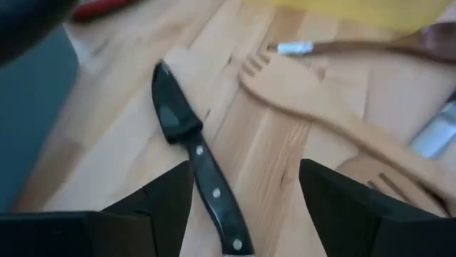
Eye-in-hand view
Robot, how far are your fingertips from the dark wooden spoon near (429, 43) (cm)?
~28 cm

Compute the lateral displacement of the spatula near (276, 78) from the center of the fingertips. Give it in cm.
Right: 4 cm

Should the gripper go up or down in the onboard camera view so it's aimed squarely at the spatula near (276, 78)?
Up

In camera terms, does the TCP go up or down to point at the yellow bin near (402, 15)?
Up

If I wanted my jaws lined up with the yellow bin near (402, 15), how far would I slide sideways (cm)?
Right: 19 cm

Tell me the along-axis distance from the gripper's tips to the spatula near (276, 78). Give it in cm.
~15 cm

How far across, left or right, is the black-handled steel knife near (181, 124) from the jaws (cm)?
Left: 5 cm

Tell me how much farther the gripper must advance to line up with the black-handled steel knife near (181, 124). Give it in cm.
~9 cm

